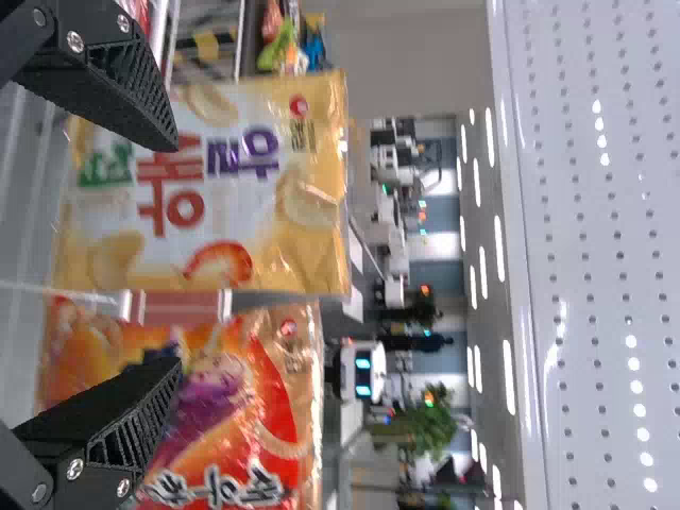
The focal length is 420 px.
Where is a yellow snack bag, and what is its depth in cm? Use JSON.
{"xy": [241, 209], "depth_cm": 29.9}
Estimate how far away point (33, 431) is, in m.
0.102
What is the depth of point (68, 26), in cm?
8.9
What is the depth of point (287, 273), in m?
0.314
